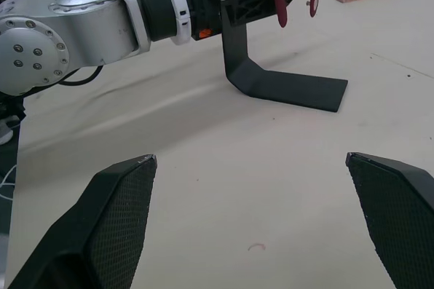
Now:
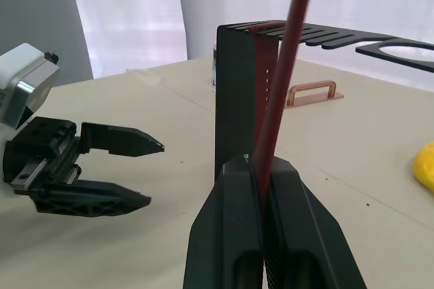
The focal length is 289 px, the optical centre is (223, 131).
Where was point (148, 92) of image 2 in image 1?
out of view
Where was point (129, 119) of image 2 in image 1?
hidden
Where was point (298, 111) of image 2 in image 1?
[358, 4]
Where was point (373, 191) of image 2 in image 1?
[421, 63]
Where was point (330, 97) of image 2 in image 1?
out of view
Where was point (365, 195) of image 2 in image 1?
[410, 66]
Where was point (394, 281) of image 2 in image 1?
[418, 122]
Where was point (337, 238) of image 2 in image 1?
on the gripper
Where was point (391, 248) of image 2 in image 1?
[424, 102]
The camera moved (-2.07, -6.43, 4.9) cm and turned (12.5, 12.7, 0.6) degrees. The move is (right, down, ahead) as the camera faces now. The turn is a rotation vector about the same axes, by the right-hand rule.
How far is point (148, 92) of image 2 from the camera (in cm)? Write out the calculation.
Same point in image 1: out of view, so can't triangulate
Depth by eye ~ 57.2 cm
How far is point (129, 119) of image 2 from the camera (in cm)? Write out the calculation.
Same point in image 1: hidden, so can't triangulate
Depth by eye ~ 46.5 cm
